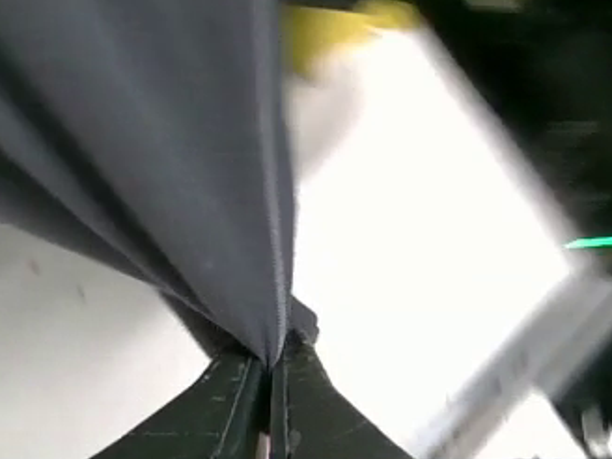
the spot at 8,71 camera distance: 20cm.
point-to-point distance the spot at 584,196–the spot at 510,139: 2cm.
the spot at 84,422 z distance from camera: 34cm.
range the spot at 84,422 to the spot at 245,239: 24cm.
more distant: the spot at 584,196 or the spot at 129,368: The spot at 129,368.
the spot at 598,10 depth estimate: 14cm.
